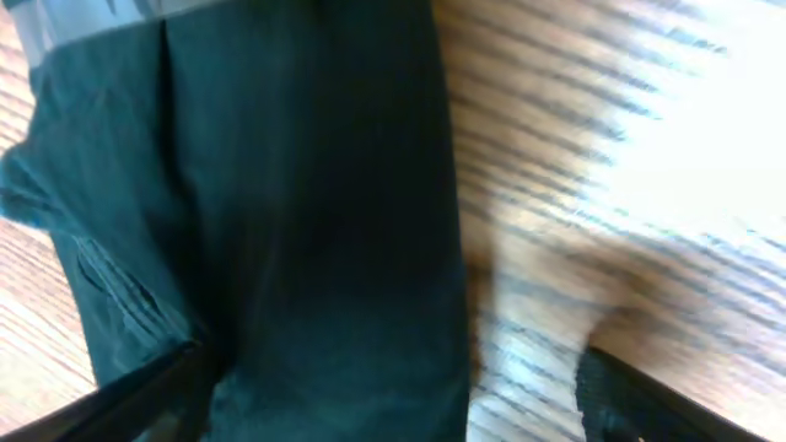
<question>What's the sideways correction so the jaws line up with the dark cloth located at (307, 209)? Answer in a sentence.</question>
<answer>The side offset from the fingertips to the dark cloth located at (307, 209) works out to 2.0 centimeters to the left.</answer>
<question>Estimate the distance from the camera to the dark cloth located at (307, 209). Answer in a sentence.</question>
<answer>From the lens, the dark cloth located at (307, 209) is about 9.6 centimeters away.</answer>
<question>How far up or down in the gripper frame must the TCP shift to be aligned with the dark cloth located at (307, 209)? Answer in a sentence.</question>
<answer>In the gripper's frame, the dark cloth located at (307, 209)'s up/down displacement from the approach line is 3.3 centimeters up.</answer>
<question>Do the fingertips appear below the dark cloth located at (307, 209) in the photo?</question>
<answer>Yes.</answer>
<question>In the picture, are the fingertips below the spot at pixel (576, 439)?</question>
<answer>No.</answer>
